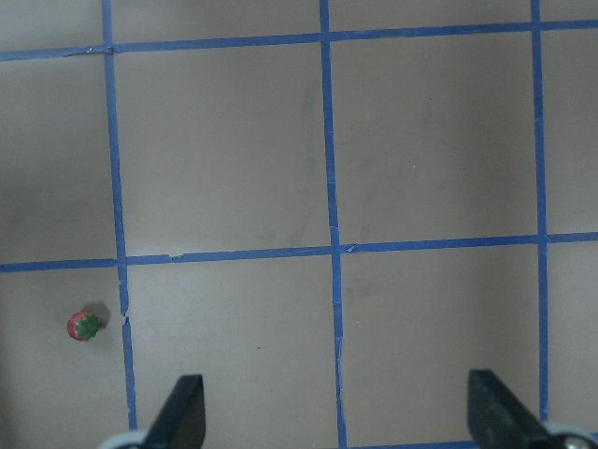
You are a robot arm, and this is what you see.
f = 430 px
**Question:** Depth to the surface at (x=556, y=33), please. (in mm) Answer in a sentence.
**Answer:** From the lens, the surface at (x=556, y=33) is about 475 millimeters away.

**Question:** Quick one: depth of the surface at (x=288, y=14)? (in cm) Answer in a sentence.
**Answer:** The surface at (x=288, y=14) sits 47.5 centimeters from the camera.

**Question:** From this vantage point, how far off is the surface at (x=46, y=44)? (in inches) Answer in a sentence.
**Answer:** Seen from the camera, the surface at (x=46, y=44) lies at a depth of 18.8 inches.

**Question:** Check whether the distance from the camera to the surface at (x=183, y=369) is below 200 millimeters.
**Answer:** no

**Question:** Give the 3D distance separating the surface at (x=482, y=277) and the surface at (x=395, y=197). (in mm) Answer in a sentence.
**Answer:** The distance of the surface at (x=482, y=277) from the surface at (x=395, y=197) is about 134 millimeters.

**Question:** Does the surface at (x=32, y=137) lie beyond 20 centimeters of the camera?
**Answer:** yes

